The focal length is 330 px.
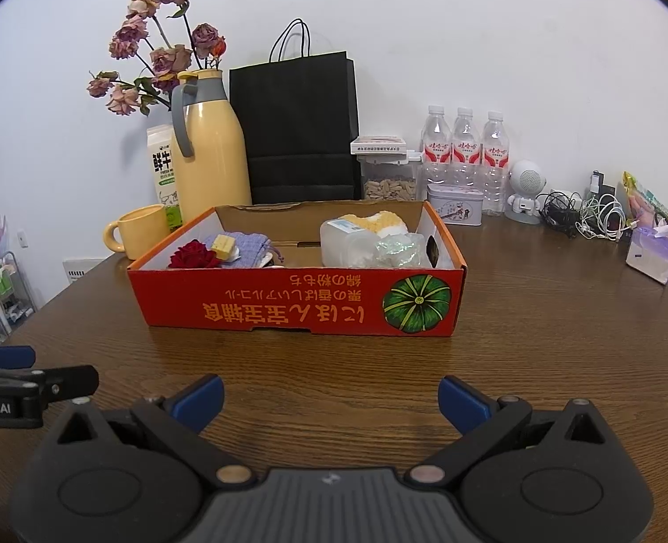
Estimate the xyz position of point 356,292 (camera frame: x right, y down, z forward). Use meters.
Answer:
(0.018, 0.017, 0.272)

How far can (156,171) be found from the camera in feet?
1.97

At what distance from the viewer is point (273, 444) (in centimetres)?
19.2

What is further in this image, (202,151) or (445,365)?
(202,151)

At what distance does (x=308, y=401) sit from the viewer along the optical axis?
0.23 meters

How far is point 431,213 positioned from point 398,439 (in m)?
0.29

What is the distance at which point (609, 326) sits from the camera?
27.4 cm

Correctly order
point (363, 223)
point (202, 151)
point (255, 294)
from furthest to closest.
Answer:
point (202, 151) → point (363, 223) → point (255, 294)

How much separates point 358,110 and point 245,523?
72.9 cm

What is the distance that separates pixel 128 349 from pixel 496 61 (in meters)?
0.81

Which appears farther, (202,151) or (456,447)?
(202,151)

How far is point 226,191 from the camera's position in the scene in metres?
0.54

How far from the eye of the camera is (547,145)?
589mm

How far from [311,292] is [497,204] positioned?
1.749ft

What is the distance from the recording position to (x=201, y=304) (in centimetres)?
29.7

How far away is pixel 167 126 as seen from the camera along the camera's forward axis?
0.60m

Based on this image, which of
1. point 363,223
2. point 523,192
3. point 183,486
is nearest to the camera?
point 183,486

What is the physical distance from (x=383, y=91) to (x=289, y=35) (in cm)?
24.9

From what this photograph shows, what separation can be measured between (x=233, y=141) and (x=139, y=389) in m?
0.44

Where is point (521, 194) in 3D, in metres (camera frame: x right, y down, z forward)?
(0.398, -0.171, 0.608)

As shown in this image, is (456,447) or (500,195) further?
(500,195)

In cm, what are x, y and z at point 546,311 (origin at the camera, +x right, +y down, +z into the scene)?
(24.0, 4.0, 31.4)

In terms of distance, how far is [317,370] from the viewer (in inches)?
10.13
